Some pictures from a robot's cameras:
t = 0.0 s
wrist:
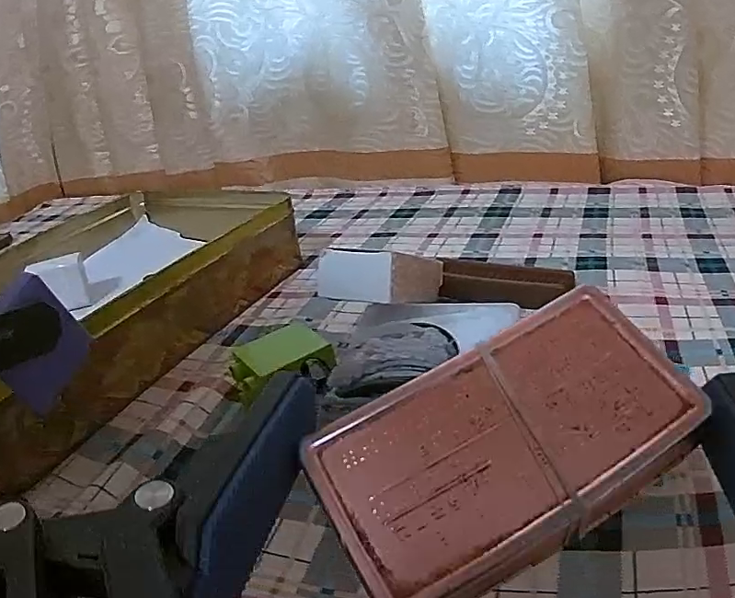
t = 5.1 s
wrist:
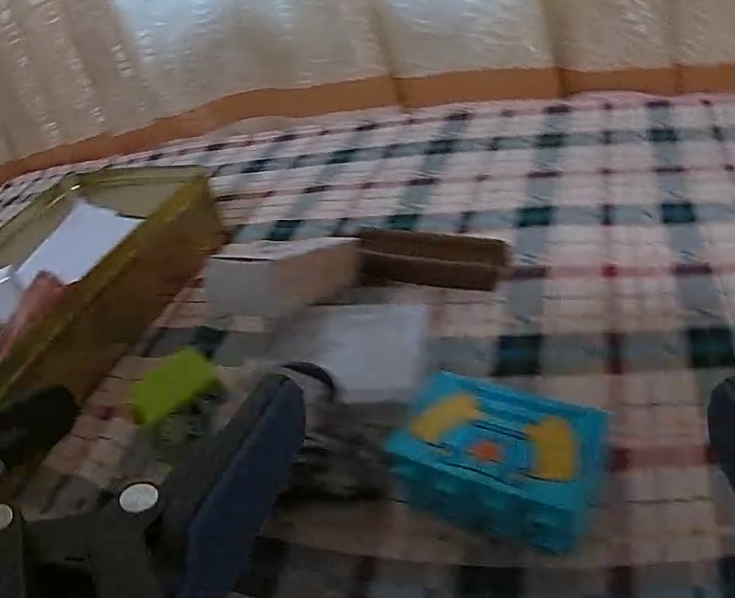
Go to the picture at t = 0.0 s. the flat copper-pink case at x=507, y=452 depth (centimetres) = 9.9
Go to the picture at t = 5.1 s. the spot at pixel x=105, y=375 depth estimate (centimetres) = 29.9
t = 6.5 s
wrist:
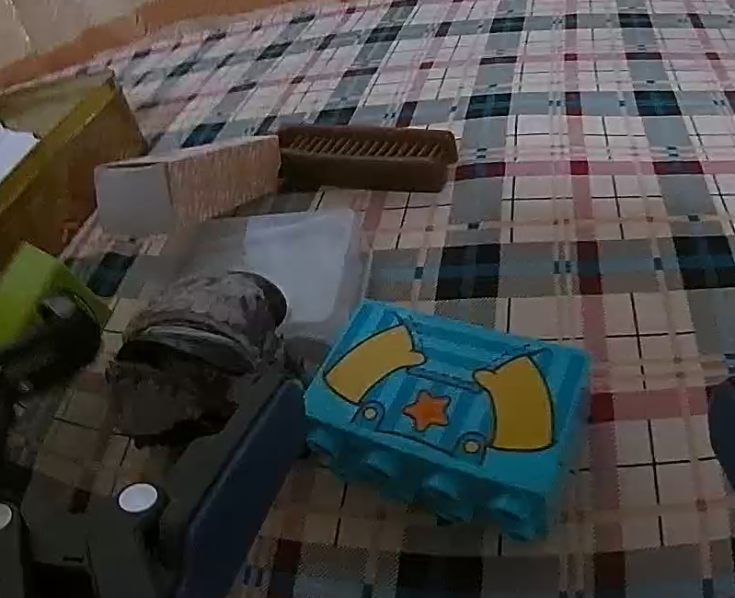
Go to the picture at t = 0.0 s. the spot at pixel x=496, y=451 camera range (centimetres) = 10.0
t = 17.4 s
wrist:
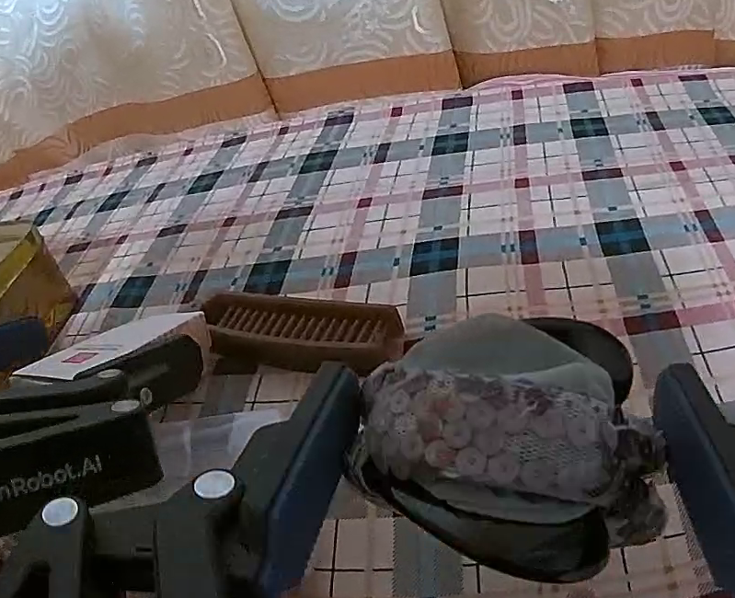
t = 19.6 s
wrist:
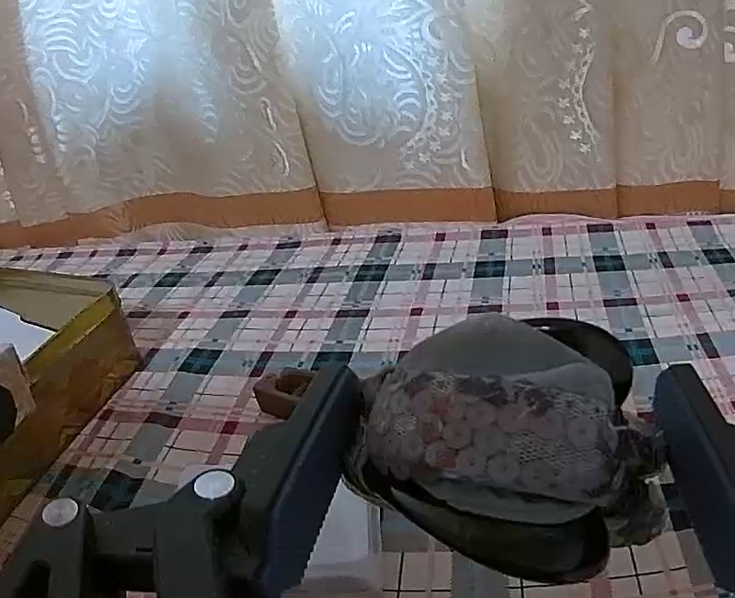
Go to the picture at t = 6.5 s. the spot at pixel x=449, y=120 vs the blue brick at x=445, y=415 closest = blue brick at x=445, y=415
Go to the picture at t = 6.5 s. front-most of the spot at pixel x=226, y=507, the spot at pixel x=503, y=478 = spot at pixel x=226, y=507
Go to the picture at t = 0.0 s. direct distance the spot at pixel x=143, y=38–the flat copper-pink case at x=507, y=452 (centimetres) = 66.5
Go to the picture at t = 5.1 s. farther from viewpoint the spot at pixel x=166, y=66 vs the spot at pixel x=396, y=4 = spot at pixel x=166, y=66
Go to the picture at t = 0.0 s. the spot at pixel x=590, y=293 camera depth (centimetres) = 11.7
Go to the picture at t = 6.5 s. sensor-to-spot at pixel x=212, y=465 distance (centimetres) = 8.8
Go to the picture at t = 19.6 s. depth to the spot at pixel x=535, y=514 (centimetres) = 8.4
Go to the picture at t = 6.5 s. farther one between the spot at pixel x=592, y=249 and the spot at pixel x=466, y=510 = spot at pixel x=592, y=249
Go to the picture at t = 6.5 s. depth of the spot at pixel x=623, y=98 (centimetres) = 24.1
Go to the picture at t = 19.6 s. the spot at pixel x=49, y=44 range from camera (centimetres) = 43.1
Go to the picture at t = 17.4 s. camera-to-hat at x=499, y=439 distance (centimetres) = 8.6
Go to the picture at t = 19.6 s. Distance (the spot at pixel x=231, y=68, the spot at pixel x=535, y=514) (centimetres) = 42.6
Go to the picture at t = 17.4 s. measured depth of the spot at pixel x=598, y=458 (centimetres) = 8.3
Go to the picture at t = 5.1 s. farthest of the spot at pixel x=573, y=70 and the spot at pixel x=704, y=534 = spot at pixel x=573, y=70
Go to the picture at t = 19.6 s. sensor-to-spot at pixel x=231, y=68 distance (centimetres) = 42.3
